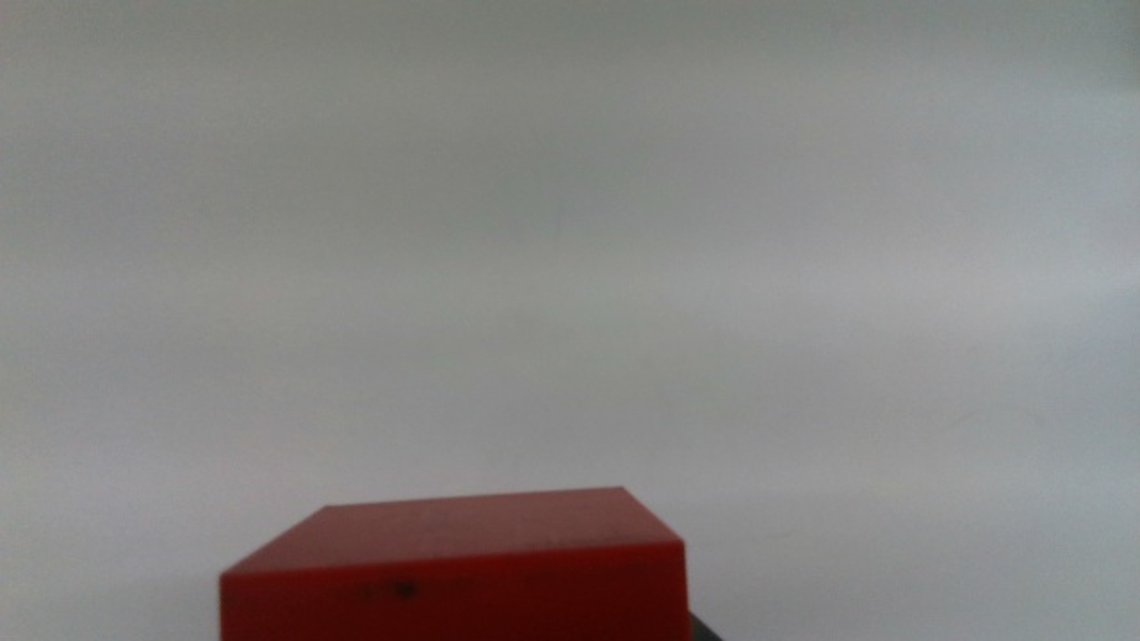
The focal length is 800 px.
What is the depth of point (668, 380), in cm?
19.4
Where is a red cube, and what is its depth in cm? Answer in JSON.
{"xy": [553, 567], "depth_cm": 11.9}
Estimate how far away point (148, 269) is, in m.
0.20
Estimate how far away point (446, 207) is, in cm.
19.7
